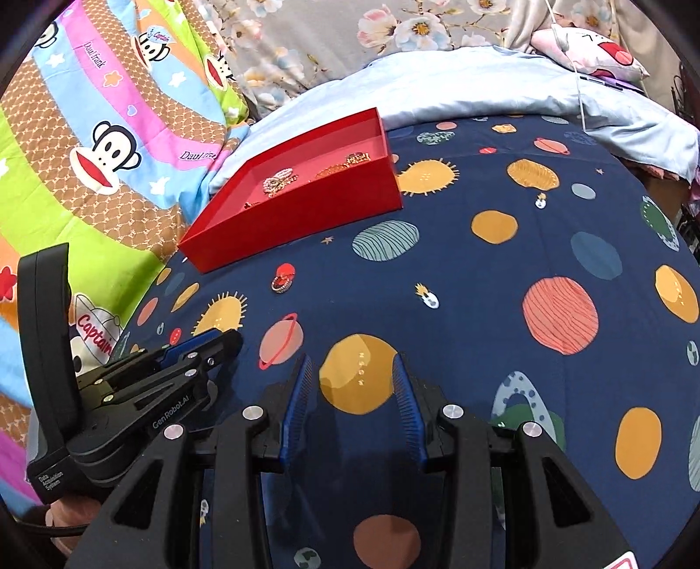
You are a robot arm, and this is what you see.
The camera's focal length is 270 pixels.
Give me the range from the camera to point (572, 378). It's 9.1 cm away.
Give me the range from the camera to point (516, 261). It's 14.4 cm away.
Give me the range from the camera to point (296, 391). It's 9.1 cm away.
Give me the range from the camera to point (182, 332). It's 23.2 cm away.
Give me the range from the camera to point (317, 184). It's 20.1 cm away.
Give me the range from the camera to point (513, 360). It's 11.1 cm away.
